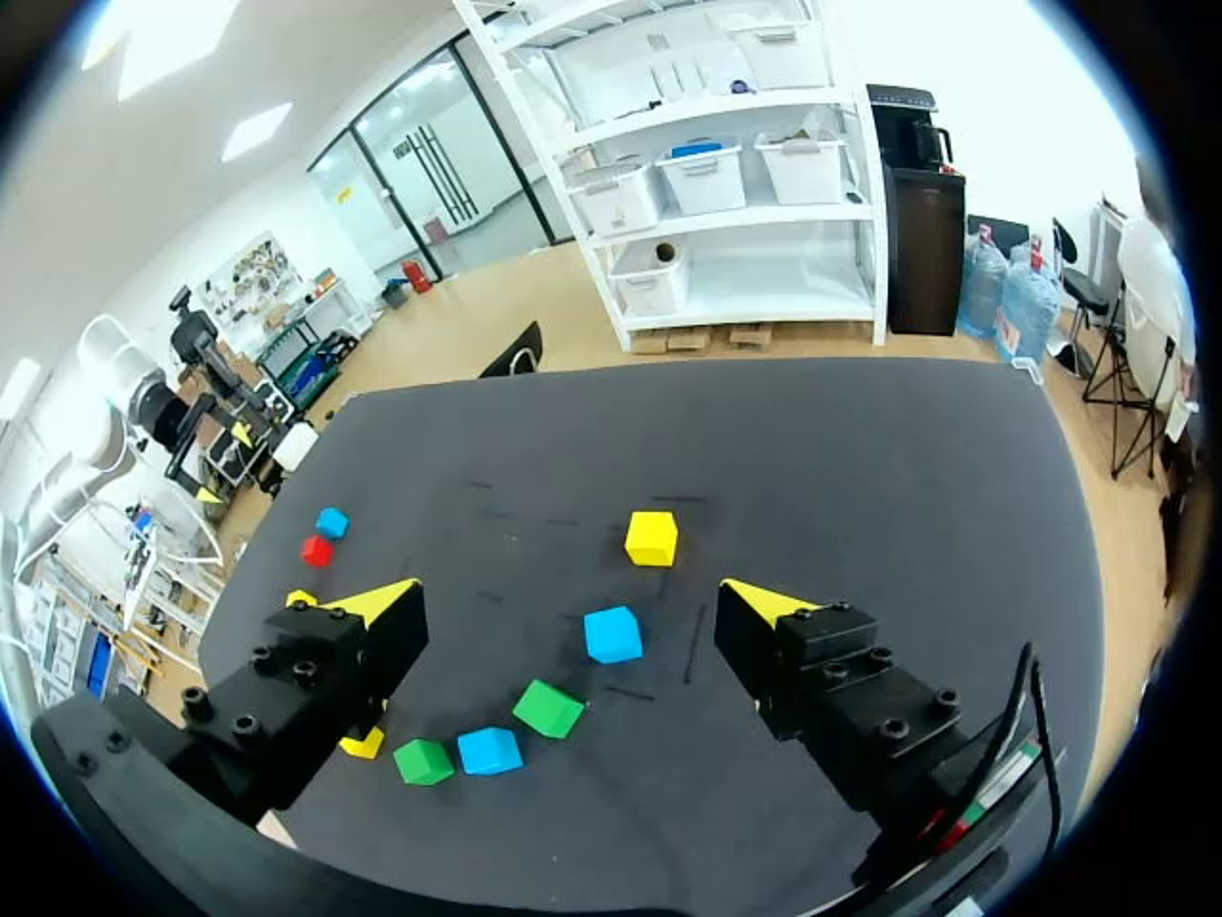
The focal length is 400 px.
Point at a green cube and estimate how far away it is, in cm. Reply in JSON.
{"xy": [545, 707], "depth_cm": 21.8}
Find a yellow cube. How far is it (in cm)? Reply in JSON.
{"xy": [652, 543], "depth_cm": 27.5}
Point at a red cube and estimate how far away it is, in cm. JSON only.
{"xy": [316, 553], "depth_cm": 43.0}
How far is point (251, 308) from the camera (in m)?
3.123
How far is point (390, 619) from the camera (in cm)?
8.3
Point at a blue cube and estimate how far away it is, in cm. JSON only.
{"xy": [613, 635], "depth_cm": 23.9}
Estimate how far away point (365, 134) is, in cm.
291.6
